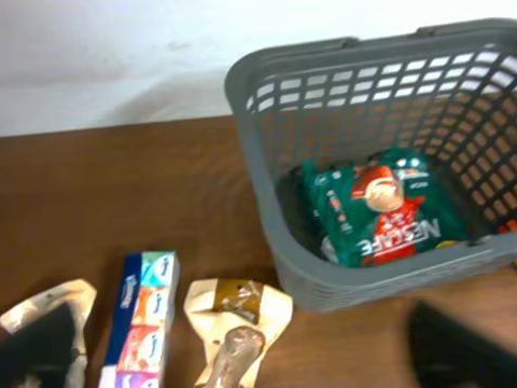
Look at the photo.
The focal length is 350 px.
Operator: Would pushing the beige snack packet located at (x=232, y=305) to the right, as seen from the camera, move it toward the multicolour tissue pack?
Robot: no
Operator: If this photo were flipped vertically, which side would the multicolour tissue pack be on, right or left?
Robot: left
